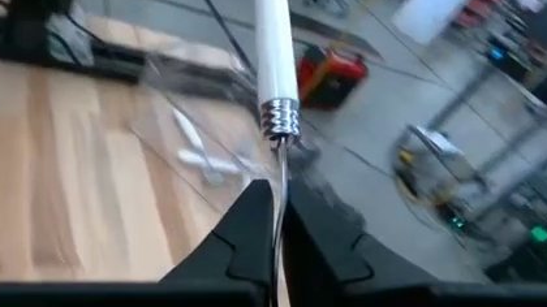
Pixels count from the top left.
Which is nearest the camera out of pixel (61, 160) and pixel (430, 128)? pixel (61, 160)
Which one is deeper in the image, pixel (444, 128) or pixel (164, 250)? pixel (444, 128)
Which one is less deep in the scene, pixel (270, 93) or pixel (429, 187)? pixel (270, 93)
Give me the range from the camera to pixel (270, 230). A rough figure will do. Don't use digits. three inches
